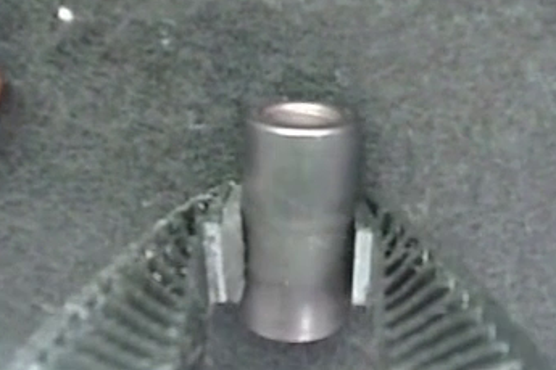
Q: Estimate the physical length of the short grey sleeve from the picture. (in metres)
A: about 0.038 metres
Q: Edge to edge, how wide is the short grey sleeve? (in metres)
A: about 0.017 metres
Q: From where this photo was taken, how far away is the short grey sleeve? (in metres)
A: about 0.107 metres
